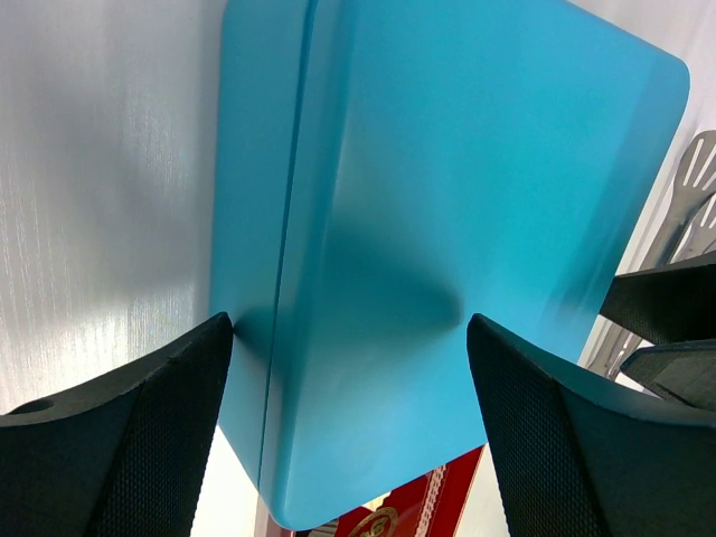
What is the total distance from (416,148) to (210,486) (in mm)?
183

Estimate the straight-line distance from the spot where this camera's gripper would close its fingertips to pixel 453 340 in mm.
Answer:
37

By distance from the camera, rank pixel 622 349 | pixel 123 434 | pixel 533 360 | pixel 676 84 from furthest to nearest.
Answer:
pixel 622 349
pixel 676 84
pixel 533 360
pixel 123 434

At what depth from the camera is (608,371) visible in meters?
0.459

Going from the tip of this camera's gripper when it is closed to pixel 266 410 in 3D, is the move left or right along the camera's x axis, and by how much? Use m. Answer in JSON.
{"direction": "left", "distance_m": 0.024}

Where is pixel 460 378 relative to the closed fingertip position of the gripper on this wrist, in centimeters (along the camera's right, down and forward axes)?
(4.2, 2.3, 1.7)

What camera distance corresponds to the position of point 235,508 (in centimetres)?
22.1

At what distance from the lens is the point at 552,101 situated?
0.445ft

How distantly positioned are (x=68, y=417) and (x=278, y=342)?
59 millimetres

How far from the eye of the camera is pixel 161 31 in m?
0.128

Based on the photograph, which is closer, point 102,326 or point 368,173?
point 368,173

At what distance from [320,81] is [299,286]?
4.9cm

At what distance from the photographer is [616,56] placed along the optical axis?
14.8 cm

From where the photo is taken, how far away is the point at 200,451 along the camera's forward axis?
11.7cm

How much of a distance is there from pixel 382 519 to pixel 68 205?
11.36 inches

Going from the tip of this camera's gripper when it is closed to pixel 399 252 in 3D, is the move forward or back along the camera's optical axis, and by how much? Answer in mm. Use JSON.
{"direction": "back", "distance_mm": 27}

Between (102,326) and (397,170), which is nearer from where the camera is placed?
(397,170)

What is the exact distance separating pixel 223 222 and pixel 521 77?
0.103 metres

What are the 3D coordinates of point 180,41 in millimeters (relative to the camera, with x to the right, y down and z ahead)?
(-54, -69, 132)

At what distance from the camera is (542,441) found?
0.092 metres

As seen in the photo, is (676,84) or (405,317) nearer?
(405,317)

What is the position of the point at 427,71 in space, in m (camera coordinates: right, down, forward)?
(0.016, -0.048, 0.104)

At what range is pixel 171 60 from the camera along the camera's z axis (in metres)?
0.132

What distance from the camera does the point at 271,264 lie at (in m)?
0.120

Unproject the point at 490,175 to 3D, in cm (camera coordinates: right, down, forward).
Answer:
(3.9, -2.9, 13.2)

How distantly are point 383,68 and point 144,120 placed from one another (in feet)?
0.263

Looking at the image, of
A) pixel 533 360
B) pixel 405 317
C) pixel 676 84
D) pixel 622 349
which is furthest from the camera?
pixel 622 349
